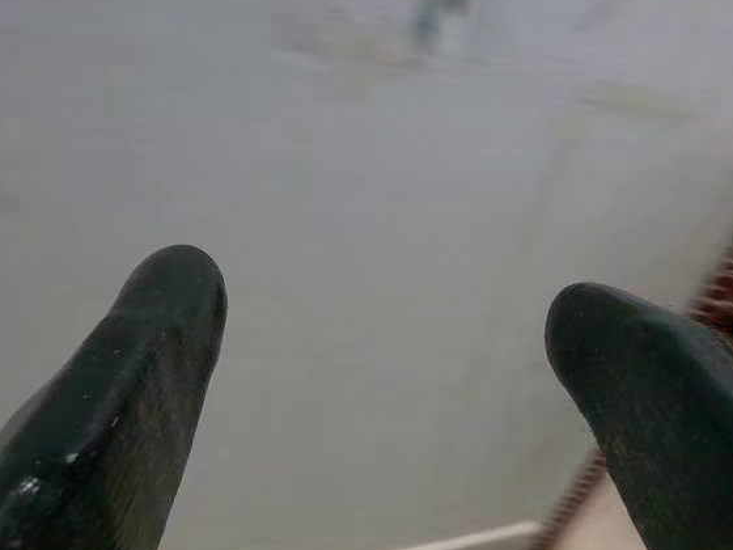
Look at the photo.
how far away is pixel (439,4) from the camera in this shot about 41cm
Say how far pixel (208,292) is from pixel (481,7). about 41cm
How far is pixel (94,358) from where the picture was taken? about 7cm
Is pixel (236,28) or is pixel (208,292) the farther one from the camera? pixel (236,28)
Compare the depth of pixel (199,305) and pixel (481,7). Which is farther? pixel (481,7)
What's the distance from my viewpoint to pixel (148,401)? about 7cm
